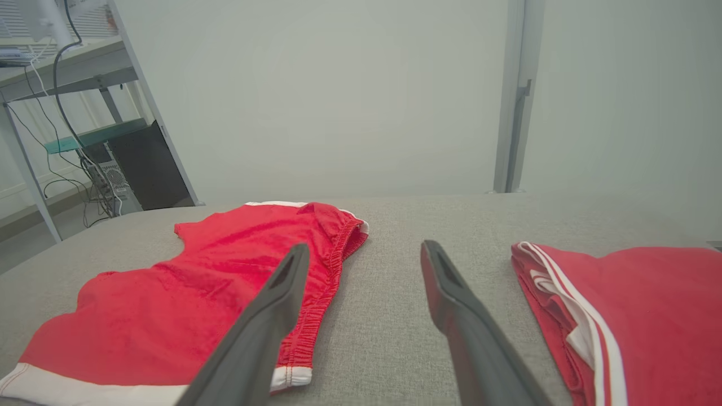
In this picture, how far from the camera is the point at (124,358) in millimeters?
231 mm.
Tell me the distance between the camera and the point at (100,318). (Unit: millimeters)
269 mm.
How far back from the lens is the point at (611,60) in millimeters?
531 mm.
